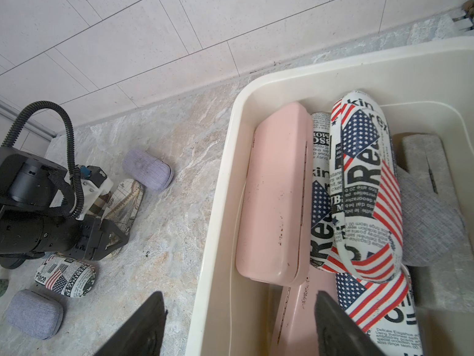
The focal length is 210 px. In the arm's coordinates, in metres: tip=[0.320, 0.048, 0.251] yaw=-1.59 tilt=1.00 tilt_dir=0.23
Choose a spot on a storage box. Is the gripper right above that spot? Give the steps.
Storage box: pixel (215, 210)
Where the gripper would land: (287, 301)
Error right in the picture ≈ -0.045 m
Error up in the picture ≈ 0.069 m
Picture right, in the arm's axes = (cos(yaw), sin(yaw)) = (cos(-1.59), sin(-1.59)) = (-0.019, -1.000)
Picture up, in the arm's axes = (-sin(yaw), cos(yaw)) = (1.000, -0.019)
Move = error right · picture right + error up · picture up = -0.045 · (-0.019, -1.000) + 0.069 · (1.000, -0.019) = (0.070, 0.044) m
Goal = tip + move = (0.320, 0.048) + (0.070, 0.044) = (0.390, 0.092) m
Distance to move = √(0.070² + 0.044²) = 0.083 m
Lined up (within 0.02 m)? 0.083 ≥ 0.02, so no
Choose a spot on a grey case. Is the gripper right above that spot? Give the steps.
Grey case: pixel (429, 210)
Where the gripper would land: (287, 301)
Error right in the picture ≈ 0.129 m
Error up in the picture ≈ 0.061 m
Picture right, in the arm's axes = (cos(yaw), sin(yaw)) = (cos(-1.59), sin(-1.59)) = (-0.019, -1.000)
Picture up, in the arm's axes = (-sin(yaw), cos(yaw)) = (1.000, -0.019)
Move = error right · picture right + error up · picture up = 0.129 · (-0.019, -1.000) + 0.061 · (1.000, -0.019) = (0.059, -0.130) m
Goal = tip + move = (0.320, 0.048) + (0.059, -0.130) = (0.379, -0.082) m
Distance to move = √(0.059² + (-0.130)²) = 0.143 m
Lined up (within 0.02 m)? 0.143 ≥ 0.02, so no
